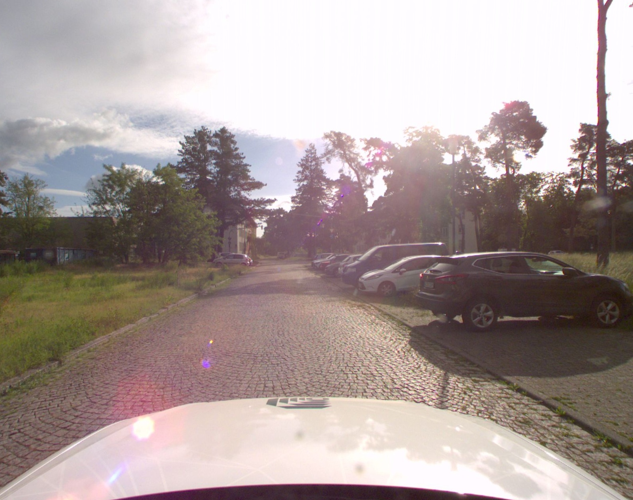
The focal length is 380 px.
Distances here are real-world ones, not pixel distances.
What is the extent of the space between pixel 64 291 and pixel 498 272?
14610mm

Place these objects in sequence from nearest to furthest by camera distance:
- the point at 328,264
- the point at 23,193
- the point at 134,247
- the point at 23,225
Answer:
1. the point at 328,264
2. the point at 134,247
3. the point at 23,193
4. the point at 23,225

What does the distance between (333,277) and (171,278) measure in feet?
37.5

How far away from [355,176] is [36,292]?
50961 millimetres

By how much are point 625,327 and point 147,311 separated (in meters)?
10.6

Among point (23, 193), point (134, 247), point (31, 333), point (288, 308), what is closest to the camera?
point (31, 333)

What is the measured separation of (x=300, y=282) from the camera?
66.3ft

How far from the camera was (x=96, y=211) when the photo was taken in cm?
3393

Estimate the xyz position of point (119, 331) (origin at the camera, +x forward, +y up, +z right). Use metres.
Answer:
(7.48, -1.62, -3.99)

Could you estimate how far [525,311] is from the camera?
8.06m

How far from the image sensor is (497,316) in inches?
314

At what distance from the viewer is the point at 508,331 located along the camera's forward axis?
7.82 metres

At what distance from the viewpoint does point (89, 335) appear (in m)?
6.54

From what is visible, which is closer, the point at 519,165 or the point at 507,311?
the point at 507,311

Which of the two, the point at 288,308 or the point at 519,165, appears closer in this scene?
the point at 288,308

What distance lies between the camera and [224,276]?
22856 mm

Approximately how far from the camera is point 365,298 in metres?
13.6

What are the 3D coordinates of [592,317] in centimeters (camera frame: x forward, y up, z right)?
(822, -136, 560)

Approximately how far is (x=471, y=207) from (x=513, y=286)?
7565 centimetres

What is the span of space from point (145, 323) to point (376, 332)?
5.37 m

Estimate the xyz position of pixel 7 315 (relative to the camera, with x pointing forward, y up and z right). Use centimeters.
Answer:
(924, -165, -789)

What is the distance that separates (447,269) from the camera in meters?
8.21

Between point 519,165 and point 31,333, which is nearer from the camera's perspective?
point 31,333
